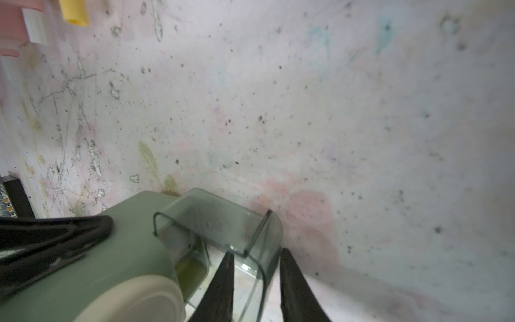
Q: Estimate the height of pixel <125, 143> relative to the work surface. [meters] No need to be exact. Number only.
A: 0.00
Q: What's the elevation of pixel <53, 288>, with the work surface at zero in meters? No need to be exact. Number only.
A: 0.07
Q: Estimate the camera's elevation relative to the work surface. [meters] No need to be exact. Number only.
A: 0.08
